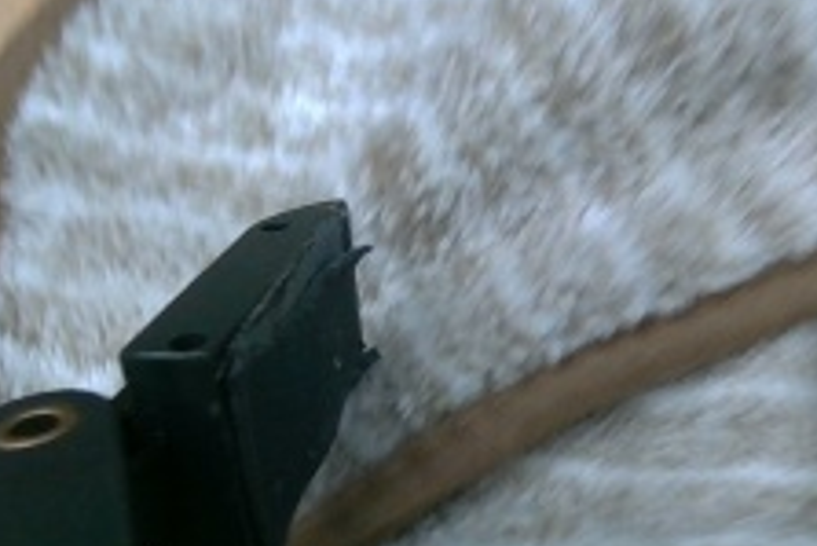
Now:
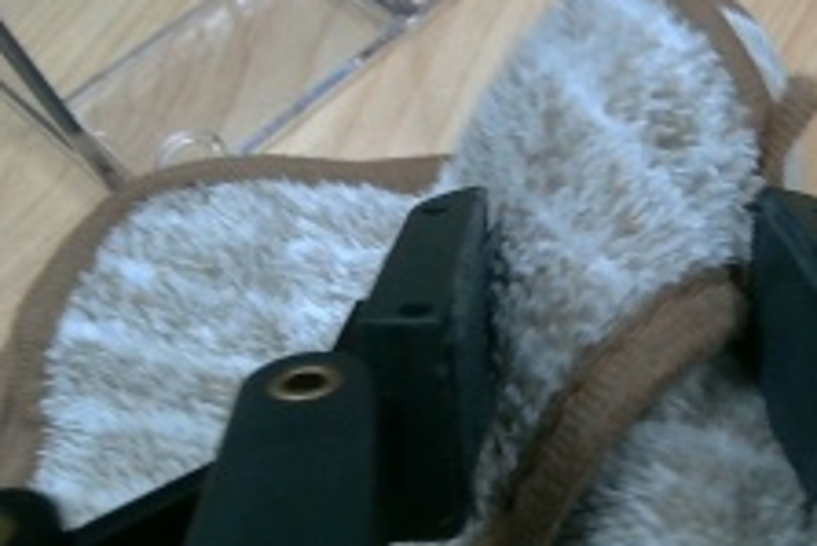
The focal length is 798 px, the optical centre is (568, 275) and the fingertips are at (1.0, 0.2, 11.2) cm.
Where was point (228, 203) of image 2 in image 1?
out of view
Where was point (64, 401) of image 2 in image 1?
[26, 185]
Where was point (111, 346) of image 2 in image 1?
[79, 130]
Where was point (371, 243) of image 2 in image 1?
[375, 34]
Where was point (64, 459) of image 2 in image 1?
[26, 246]
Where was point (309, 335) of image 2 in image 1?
[300, 132]
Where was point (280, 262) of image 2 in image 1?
[270, 52]
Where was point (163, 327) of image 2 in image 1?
[137, 112]
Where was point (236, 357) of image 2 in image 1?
[221, 146]
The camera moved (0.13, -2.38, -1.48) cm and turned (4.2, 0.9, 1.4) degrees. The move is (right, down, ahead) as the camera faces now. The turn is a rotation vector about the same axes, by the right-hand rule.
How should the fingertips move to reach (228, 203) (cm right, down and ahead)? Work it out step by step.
Same point in image 1: out of view, so can't triangulate
Depth ≈ 15.0 cm
Right of the camera = (x - centre x) × depth / focal length = (228 - 568) × 15.0 / 798 = -6.4 cm
Down from the camera = (y - centre y) × depth / focal length = (203 - 275) × 15.0 / 798 = -1.4 cm
Offset = (right, down, depth) - fingertips = (-6.4, -1.4, 15.0) - (1.0, 0.2, 11.2) = (-7.4, -1.6, 3.8) cm
Would the fingertips close on that exact spot? no
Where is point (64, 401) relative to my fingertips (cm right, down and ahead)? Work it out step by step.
Same point in image 1: (26, 185)
Lens distortion: small
Corrected for the turn = (26, 185) rotated by (-4.2, -0.9, -1.4) degrees = (9, 257)
Shift in y = 257 - 401 = -144 px
Pixels from centre = 257 - 275 = -18 px
Depth = (focal length × move down - pixels from centre × move ahead) / shift = (798 × (-2.38) - (-18) × (-1.48)) / (-144) = (-1899.24 - 26.64) / (-144) = -1925.88 / (-144) = 13.4 cm
Right of the camera = (x - centre x) × depth / focal length = (64 - 568) × 13.4 / 798 = -8.5 cm
Down from the camera = (y - centre y) × depth / focal length = (401 - 275) × 13.4 / 798 = 2.1 cm
Offset = (right, down, depth) - fingertips = (-8.5, 2.1, 13.4) - (1.0, 0.2, 11.2) = (-9.5, 1.9, 2.2) cm
Would the fingertips close on that exact spot? no
